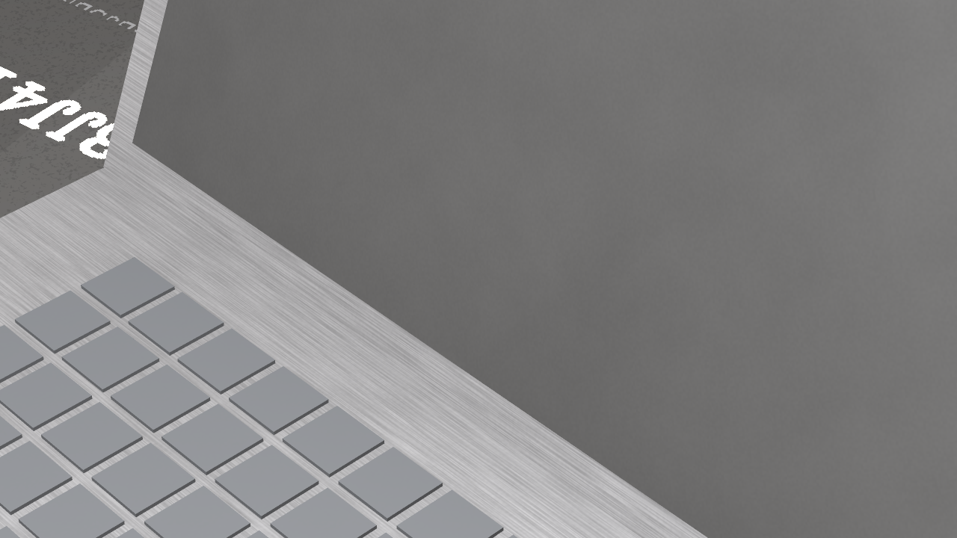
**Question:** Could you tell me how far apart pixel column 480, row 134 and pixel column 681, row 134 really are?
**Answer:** 2.2 inches

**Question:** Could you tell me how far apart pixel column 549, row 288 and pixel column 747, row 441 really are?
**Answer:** 2.3 inches

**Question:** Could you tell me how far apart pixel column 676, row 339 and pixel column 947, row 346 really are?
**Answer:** 2.5 inches

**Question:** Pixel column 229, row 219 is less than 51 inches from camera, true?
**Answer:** yep

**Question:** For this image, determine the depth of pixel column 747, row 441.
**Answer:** 18.3 inches

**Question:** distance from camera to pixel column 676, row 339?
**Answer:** 18.7 inches

